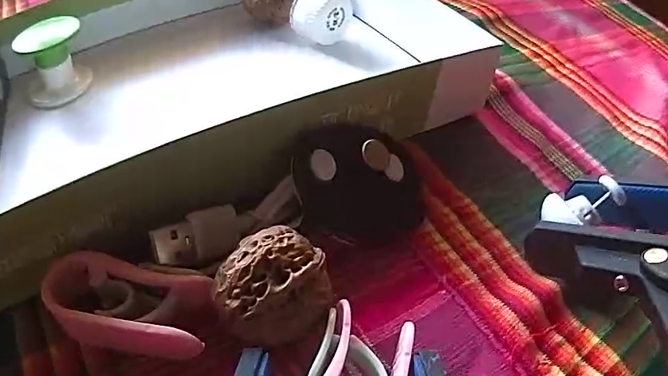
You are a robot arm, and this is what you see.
Moving the box near [196, 105] away from the photo's centre by pushing: which side is the pusher on, right or left?
1. right
2. left
1
Turn the picture a quarter turn clockwise: would the walnut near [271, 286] be above or below the pink clip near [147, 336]?
1. above
2. below
2
Sweeping your gaze from the left side of the picture, which of the walnut or the pink clip would you notice earlier?
1. the pink clip
2. the walnut
1
